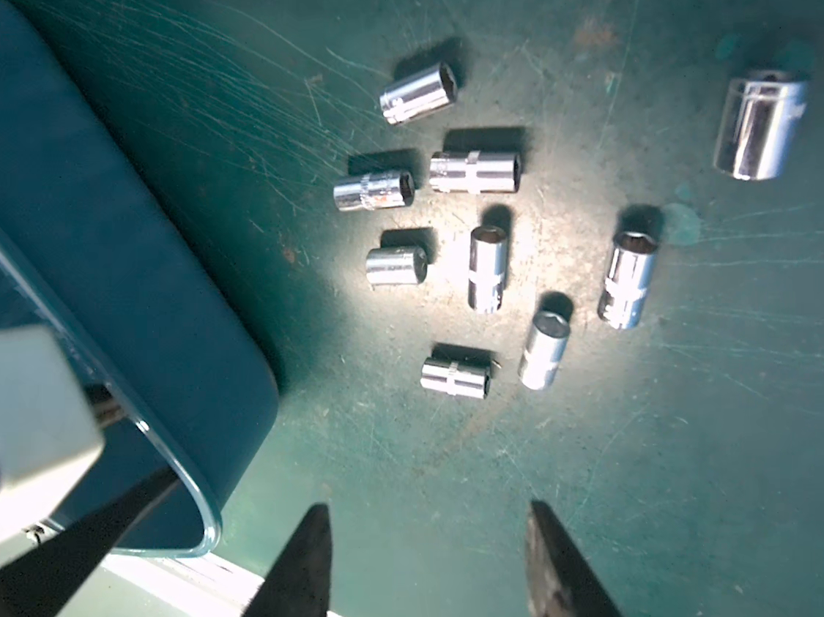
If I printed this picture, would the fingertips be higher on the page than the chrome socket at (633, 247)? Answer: No.
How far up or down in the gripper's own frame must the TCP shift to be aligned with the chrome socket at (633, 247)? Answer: Up 1.2 inches.
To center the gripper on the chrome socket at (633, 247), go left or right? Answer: Right.
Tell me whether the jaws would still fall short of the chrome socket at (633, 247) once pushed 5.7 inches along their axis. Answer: No.
